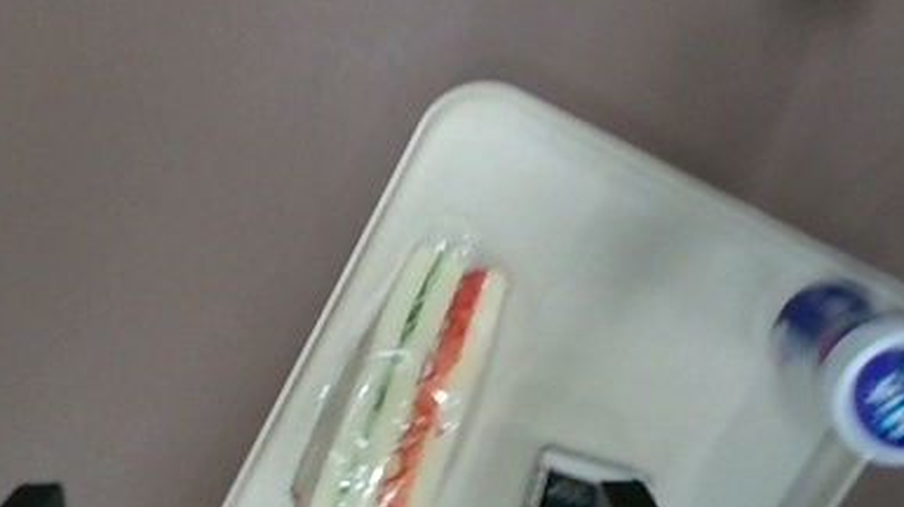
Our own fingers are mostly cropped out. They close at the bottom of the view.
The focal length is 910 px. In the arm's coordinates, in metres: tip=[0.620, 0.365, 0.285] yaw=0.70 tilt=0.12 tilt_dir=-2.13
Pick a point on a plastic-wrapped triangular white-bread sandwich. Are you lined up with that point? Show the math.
Plastic-wrapped triangular white-bread sandwich: pixel (369, 477)
Where the gripper would land: (447, 192)
Gap right in the image ≈ -0.028 m
Gap up in the image ≈ -0.107 m
Image right, in the arm's axes = (cos(yaw), sin(yaw)) = (cos(0.70), sin(0.70)) = (0.765, 0.644)
Image up, in the arm's axes = (-sin(yaw), cos(yaw)) = (-0.644, 0.765)
Move = gap right × image right + gap up × image up = -0.028 × (0.765, 0.644) + (-0.107) × (-0.644, 0.765) = (0.047, -0.100) m
New position = tip + move = (0.620, 0.365) + (0.047, -0.100) = (0.667, 0.265) m
Distance to move = √(0.047² + (-0.100)²) = 0.110 m
Lined up (within 0.02 m)? 0.110 ≥ 0.02, so no
